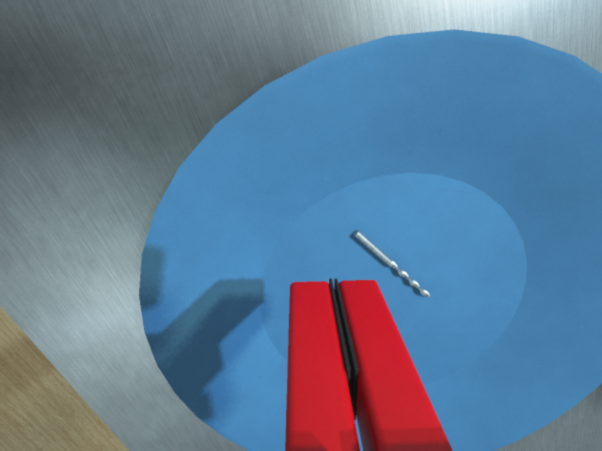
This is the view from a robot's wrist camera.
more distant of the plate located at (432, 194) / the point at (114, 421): the point at (114, 421)
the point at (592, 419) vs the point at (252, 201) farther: the point at (592, 419)
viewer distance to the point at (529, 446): 231 mm
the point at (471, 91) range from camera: 114 mm
